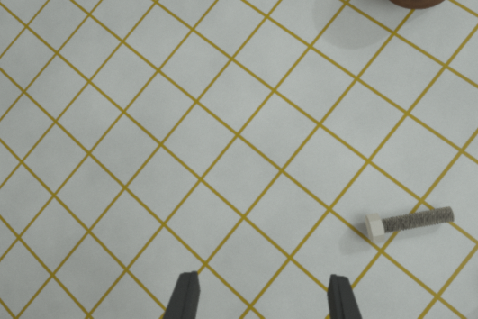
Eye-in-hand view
the bolt near (406, 222) fingertip range: 0.088 meters
nearest to gripper (the spot at (389, 47) | the spot at (25, 64)): The spot at (389, 47)
the spot at (99, 225) fingertip range: 0.132 meters
